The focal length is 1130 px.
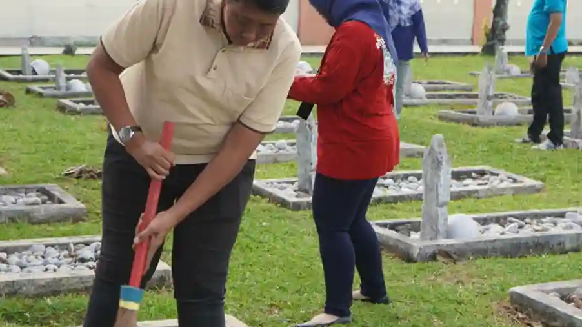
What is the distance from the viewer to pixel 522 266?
6387 millimetres

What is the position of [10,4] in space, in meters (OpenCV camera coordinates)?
(-5.45, -3.09, 21.81)

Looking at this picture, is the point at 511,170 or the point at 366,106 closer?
the point at 366,106

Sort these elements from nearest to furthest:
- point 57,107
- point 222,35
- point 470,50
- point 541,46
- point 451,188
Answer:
point 222,35
point 451,188
point 541,46
point 57,107
point 470,50

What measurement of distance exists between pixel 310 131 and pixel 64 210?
1847mm

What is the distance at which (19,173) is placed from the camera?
343 inches

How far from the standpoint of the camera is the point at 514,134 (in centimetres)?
1172

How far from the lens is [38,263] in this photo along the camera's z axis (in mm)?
5941

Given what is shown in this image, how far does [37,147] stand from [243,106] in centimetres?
694

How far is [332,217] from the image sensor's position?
5057mm

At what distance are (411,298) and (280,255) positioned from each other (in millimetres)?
1000

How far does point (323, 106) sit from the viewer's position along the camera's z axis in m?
5.03

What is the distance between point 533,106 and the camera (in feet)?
34.7

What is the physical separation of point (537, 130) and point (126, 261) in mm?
7857

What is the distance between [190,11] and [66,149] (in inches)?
270

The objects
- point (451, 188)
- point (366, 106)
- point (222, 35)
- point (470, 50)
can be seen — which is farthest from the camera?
point (470, 50)

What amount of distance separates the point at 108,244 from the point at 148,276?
181 millimetres

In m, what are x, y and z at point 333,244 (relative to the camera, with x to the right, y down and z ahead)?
(0.19, 0.36, 5.07)

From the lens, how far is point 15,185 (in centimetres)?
788

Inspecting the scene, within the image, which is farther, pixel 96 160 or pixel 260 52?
pixel 96 160

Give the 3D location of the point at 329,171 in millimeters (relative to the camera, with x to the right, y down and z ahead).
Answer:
(170, 34, 5003)

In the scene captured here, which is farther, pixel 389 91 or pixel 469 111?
pixel 469 111

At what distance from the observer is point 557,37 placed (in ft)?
32.9
